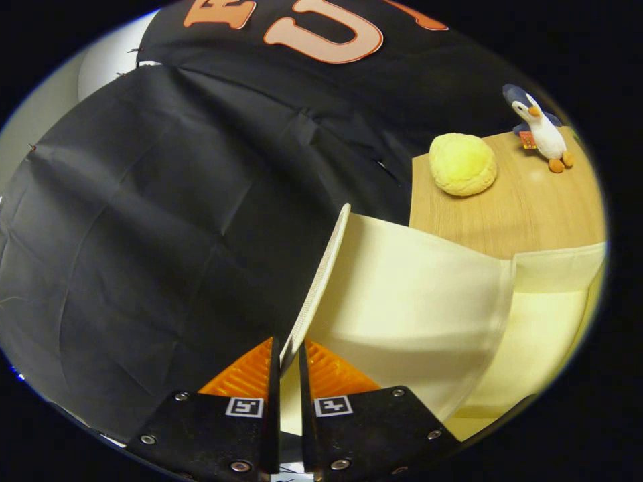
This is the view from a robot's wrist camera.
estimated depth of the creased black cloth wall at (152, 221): 44.5 cm
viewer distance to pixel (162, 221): 46.1 cm
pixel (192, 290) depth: 48.3 cm
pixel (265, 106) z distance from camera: 63.4 cm
